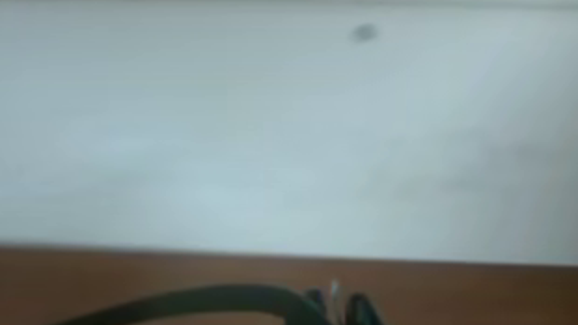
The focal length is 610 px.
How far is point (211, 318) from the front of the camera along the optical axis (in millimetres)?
765

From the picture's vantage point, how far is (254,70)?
0.669 meters

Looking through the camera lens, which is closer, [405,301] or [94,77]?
[94,77]

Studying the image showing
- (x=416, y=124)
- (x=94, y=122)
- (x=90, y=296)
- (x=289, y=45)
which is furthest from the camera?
(x=90, y=296)

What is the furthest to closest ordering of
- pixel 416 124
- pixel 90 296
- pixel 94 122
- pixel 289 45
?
pixel 90 296 > pixel 94 122 > pixel 416 124 > pixel 289 45

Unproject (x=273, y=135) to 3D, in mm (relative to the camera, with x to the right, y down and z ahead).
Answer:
(-17, -33, 720)

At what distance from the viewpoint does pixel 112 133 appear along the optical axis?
2.435 ft

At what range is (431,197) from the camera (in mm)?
753

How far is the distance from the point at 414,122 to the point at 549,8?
193 millimetres

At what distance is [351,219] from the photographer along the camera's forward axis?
0.788 meters

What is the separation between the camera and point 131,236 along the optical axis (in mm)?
845

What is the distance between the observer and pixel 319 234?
2.656ft

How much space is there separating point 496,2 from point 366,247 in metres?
0.371

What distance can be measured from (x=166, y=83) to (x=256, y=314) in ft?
0.986

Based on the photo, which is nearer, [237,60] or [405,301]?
[237,60]

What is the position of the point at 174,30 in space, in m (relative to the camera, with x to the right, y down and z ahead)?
(-0.122, -0.141, 0.650)

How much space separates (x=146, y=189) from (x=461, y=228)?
40.5 centimetres

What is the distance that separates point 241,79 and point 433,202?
0.286m

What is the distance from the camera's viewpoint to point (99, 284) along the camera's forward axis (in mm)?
817

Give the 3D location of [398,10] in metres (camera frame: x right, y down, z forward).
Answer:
(0.113, -0.157, 0.608)

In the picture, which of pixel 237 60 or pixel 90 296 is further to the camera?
pixel 90 296

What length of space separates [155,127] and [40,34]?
162mm

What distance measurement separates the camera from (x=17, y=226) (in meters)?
0.855
